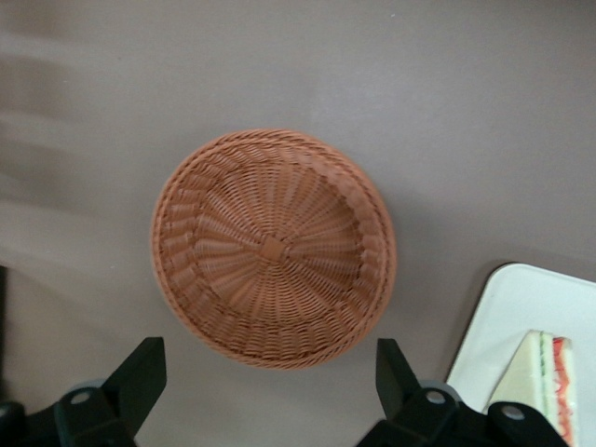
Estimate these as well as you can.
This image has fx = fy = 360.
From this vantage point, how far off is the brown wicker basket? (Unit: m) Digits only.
0.455
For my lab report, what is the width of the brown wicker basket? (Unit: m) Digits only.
0.288
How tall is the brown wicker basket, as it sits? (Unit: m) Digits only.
0.059
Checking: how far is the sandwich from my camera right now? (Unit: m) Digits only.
0.418
